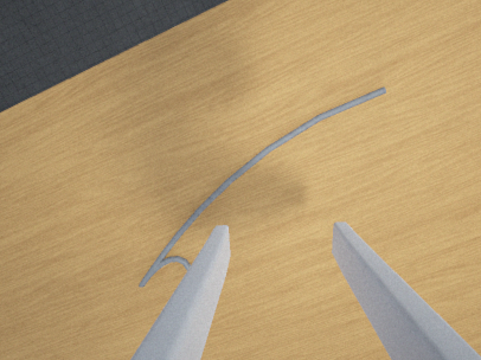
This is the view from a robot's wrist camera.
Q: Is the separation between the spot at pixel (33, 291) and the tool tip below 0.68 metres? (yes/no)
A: Yes
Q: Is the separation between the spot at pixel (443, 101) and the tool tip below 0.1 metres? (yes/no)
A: No
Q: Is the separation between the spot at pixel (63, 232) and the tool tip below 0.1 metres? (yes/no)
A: No
